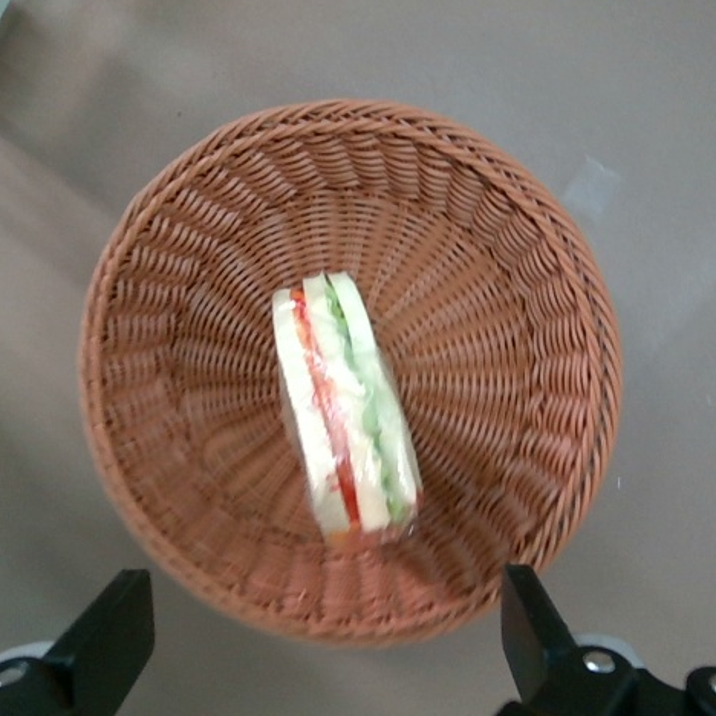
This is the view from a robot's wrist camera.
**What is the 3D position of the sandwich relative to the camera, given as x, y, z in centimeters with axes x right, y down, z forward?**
[-0.7, 3.1, 27.2]

